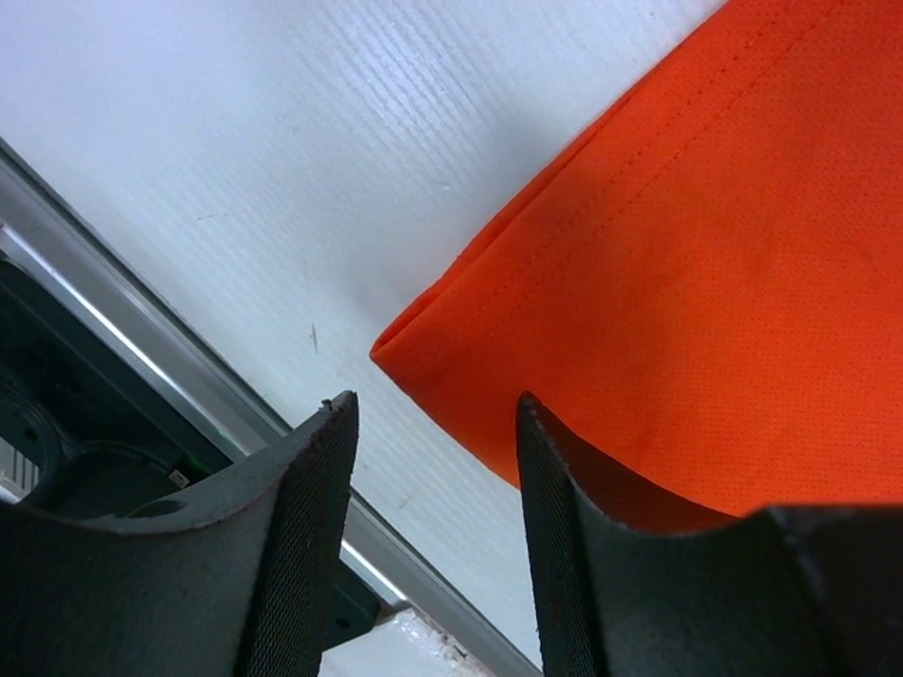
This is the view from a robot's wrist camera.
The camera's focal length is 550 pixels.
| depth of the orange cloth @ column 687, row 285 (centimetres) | 14 |
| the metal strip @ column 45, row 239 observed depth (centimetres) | 19 |
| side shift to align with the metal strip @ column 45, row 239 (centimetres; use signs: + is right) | -13 |
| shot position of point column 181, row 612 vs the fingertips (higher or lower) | lower |
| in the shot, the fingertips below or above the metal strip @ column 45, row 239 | below |
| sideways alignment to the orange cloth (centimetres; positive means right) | 7 |
